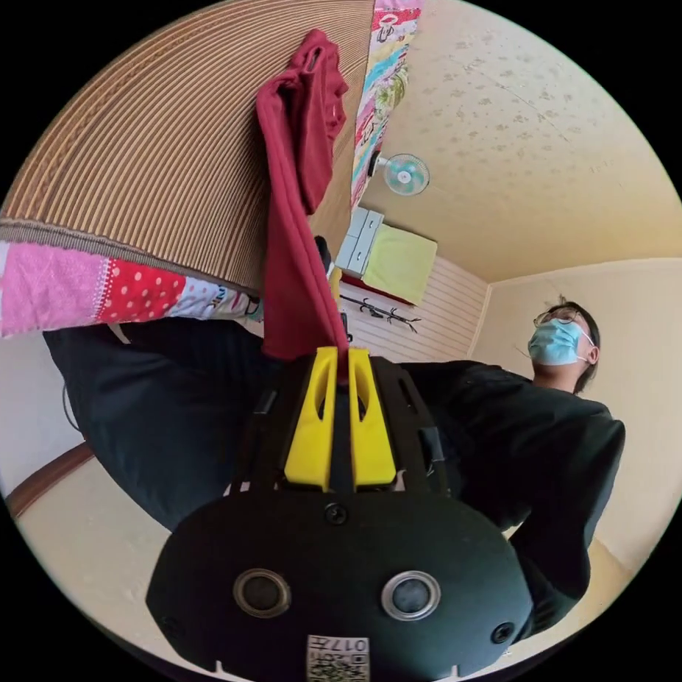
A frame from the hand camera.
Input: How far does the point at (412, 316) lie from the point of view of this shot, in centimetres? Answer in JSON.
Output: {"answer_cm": 272.7}
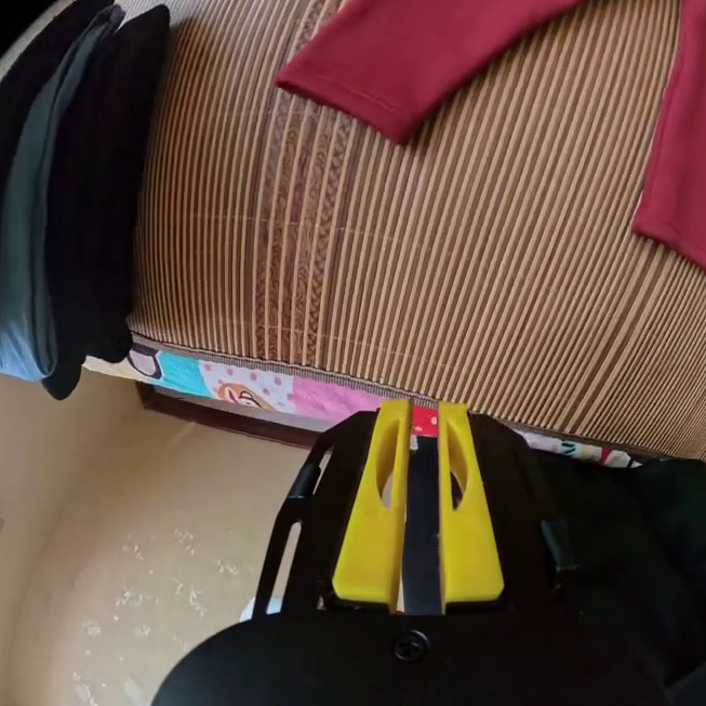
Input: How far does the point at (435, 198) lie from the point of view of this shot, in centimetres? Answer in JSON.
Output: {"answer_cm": 19.6}
